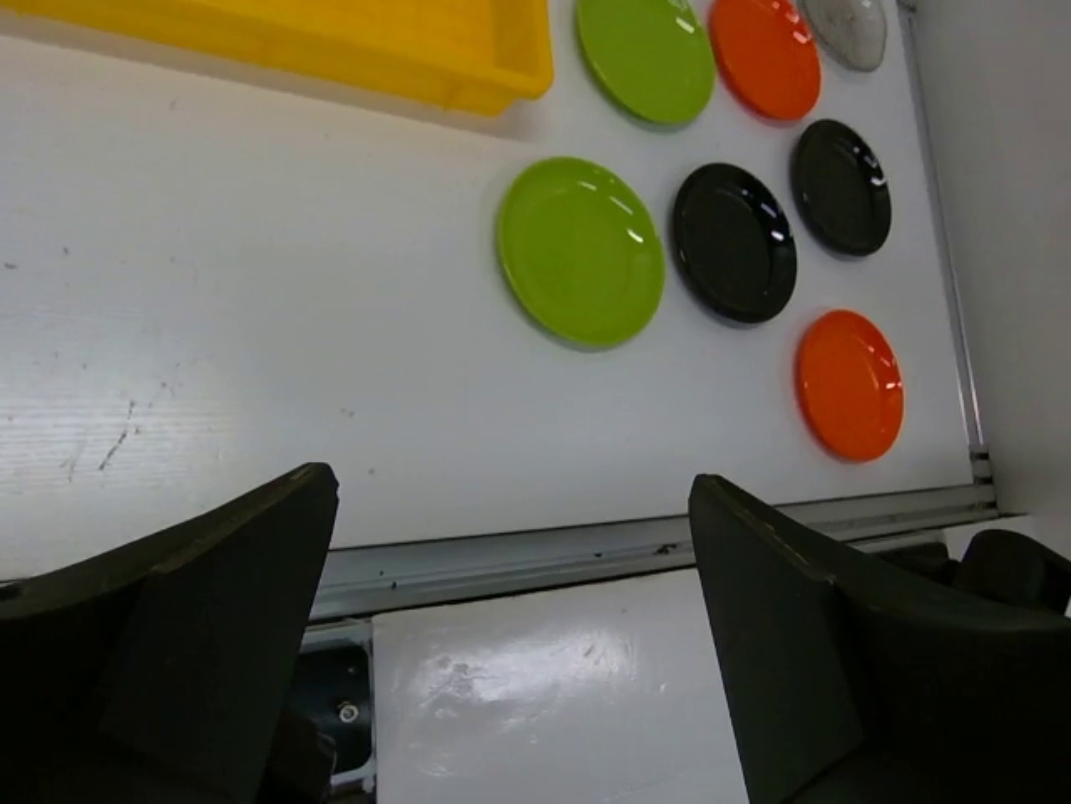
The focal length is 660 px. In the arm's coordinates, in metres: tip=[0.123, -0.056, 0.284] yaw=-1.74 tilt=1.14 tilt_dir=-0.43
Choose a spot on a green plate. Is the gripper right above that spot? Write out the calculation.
Green plate: pixel (578, 242)
Spot straight below the gripper: (295, 512)
Offset right in the picture ~ 0.194 m
Offset up in the picture ~ 0.214 m
Picture right, in the arm's axes = (cos(yaw), sin(yaw)) = (cos(-1.74), sin(-1.74)) = (-0.168, -0.986)
Picture up, in the arm's axes = (-sin(yaw), cos(yaw)) = (0.986, -0.168)
Move = offset right * picture right + offset up * picture up = 0.194 * (-0.168, -0.986) + 0.214 * (0.986, -0.168) = (0.178, -0.227) m
New position = tip + move = (0.123, -0.056) + (0.178, -0.227) = (0.301, -0.283) m
Length of the move = sqrt(0.178**2 + (-0.227)**2) = 0.288 m
Lined up (within 0.02 m)? 0.288 >= 0.02, so no
